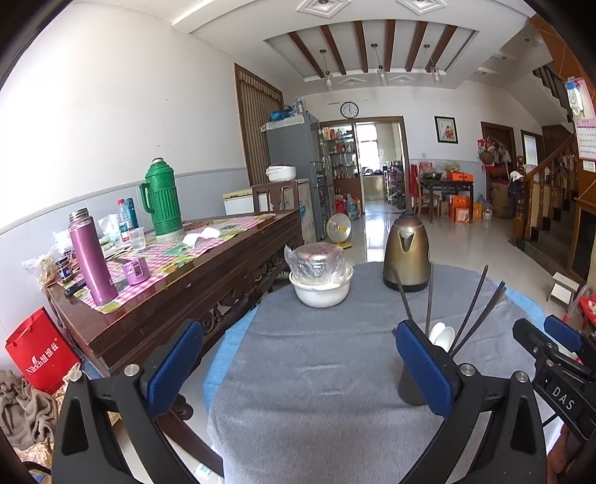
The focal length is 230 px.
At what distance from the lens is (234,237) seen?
683mm

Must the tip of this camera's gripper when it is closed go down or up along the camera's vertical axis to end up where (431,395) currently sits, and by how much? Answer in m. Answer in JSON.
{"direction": "down", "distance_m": 0.021}

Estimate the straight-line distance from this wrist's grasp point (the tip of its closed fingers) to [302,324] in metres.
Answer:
0.463

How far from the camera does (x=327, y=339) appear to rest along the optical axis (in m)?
0.502

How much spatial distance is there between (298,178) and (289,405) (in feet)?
9.626

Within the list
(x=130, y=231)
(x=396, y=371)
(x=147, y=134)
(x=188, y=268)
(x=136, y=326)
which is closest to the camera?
(x=136, y=326)

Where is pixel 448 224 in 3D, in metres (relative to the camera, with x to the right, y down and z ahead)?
(2.570, -0.535, 3.262)

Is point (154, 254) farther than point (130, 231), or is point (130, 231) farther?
point (130, 231)

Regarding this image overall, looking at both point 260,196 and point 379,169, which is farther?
point 379,169

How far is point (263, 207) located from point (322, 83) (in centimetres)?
339.2

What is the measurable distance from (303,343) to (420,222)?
0.474 meters

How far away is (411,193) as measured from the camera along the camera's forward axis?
4044 millimetres

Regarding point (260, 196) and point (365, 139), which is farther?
point (365, 139)

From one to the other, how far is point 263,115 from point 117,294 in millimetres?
3265

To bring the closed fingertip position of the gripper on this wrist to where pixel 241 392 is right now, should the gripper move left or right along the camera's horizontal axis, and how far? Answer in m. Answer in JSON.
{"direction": "left", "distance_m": 0.108}

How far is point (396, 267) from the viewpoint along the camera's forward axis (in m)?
0.632

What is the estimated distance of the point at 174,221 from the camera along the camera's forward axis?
0.806m

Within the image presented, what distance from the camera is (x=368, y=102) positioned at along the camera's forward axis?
12.164 ft

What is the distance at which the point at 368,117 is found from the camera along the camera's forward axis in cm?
385.9

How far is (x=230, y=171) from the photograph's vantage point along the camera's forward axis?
2.223 m

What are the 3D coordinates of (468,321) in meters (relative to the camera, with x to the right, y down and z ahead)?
(0.435, 0.166, 0.443)

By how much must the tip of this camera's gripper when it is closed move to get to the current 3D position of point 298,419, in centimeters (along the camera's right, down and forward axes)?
(0.3, 23.9, 18.2)

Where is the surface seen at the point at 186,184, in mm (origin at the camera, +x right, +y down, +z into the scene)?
(-906, -577, 1643)

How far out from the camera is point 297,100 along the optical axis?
8.544ft

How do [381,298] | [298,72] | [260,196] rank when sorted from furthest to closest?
1. [298,72]
2. [260,196]
3. [381,298]

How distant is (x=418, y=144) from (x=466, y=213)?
66.19 inches

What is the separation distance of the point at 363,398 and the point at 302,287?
331 mm
